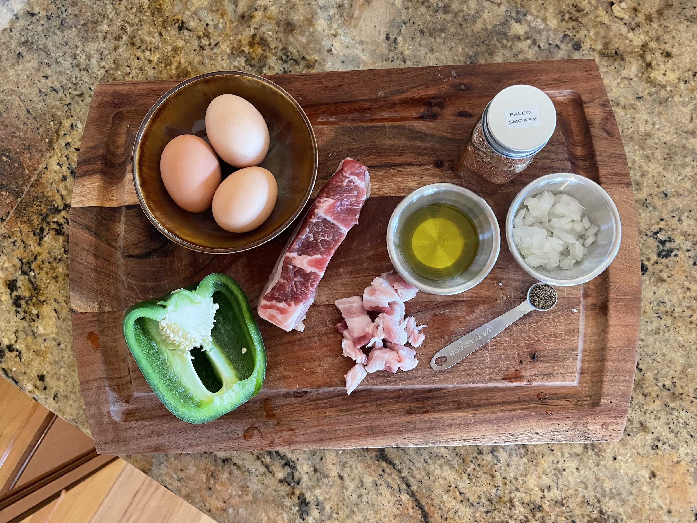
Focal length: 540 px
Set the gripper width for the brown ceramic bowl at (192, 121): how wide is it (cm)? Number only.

14

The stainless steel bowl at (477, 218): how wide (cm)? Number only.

9

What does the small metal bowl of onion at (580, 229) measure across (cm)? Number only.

9

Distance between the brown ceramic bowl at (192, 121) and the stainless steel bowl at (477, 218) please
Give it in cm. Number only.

24

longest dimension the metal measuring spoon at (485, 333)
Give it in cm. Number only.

12

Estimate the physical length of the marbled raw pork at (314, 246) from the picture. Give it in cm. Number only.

14

